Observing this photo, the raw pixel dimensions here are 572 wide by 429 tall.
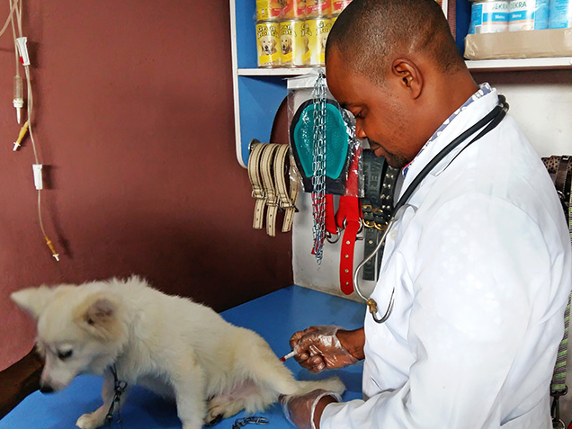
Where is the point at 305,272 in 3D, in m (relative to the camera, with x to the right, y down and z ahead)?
(0.08, 0.23, 1.88)

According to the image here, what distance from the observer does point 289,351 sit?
1.36m

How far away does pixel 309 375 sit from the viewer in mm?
1261

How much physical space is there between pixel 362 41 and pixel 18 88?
2.86 feet

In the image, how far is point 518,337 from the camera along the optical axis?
526 mm

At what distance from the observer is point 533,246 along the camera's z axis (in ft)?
1.76

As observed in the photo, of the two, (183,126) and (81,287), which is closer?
(81,287)

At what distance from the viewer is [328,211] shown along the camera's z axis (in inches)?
54.8

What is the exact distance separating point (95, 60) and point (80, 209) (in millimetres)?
389

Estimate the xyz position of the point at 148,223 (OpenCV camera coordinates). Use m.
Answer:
(-0.40, 0.03, 1.42)

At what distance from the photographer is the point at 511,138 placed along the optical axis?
0.62 m

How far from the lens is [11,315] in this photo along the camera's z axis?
1.21 m

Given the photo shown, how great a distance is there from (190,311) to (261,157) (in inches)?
20.5

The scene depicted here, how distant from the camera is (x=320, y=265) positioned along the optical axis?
1.82 meters

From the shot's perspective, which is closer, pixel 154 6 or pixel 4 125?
pixel 4 125

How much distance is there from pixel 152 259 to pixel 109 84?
51cm

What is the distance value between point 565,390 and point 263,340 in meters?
0.72

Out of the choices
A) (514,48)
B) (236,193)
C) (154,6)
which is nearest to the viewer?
(514,48)

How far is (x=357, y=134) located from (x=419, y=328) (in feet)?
1.07

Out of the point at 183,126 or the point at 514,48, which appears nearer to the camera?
the point at 514,48

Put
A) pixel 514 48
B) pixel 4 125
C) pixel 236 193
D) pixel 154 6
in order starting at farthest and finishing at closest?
pixel 236 193
pixel 154 6
pixel 4 125
pixel 514 48

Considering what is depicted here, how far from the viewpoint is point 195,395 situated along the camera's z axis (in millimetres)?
1062

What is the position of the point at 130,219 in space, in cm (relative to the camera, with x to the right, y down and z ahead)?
(-44, 2, 138)
